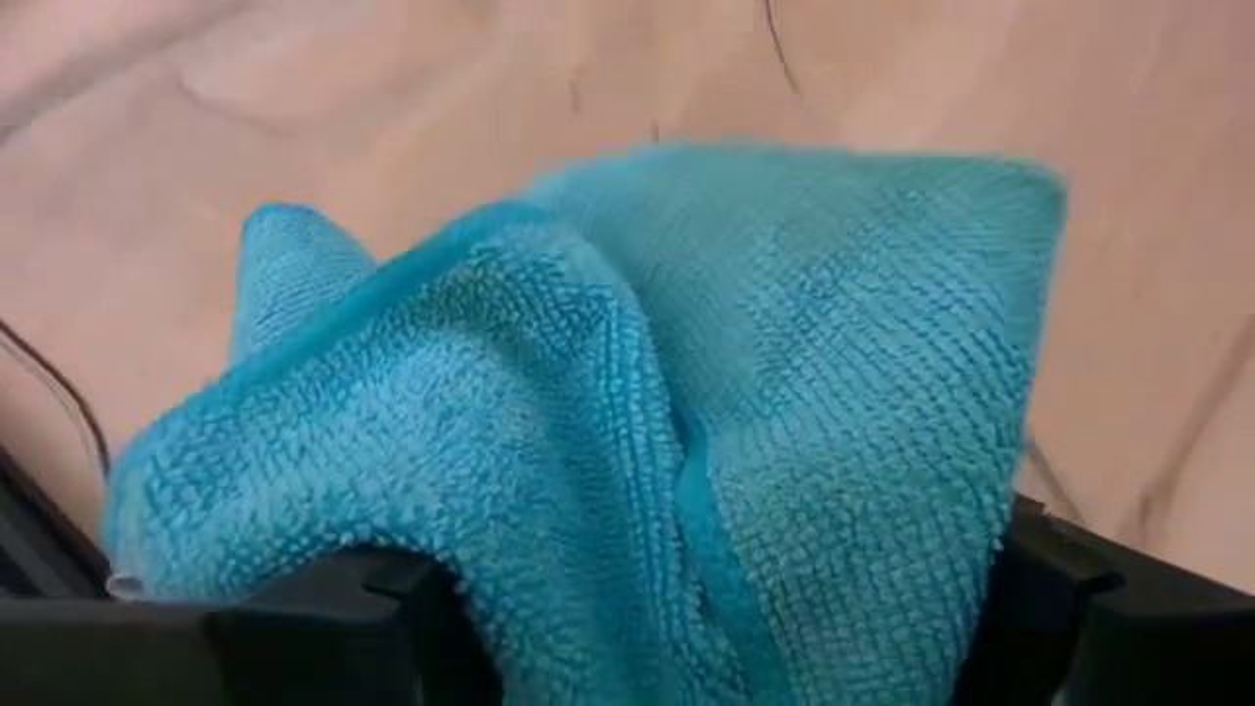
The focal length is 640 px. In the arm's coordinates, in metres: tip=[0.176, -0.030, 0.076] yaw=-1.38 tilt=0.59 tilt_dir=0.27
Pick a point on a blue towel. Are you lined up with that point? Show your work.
Blue towel: pixel (591, 391)
Spot straight below the gripper: (691, 471)
Gap right in the image ≈ -0.015 m
Gap up in the image ≈ 0.009 m
Image right, in the arm's axes = (cos(yaw), sin(yaw)) = (cos(-1.38), sin(-1.38)) = (0.190, -0.982)
Image up, in the arm's axes = (-sin(yaw), cos(yaw)) = (0.982, 0.190)
Move = gap right × image right + gap up × image up = -0.015 × (0.190, -0.982) + 0.009 × (0.982, 0.190) = (0.006, 0.016) m
Target = tip + move = (0.176, -0.030) + (0.006, 0.016) = (0.182, -0.014) m
Length of the move = √(0.006² + 0.016²) = 0.017 m
Lined up (within 0.02 m)? 0.017 < 0.02, so yes
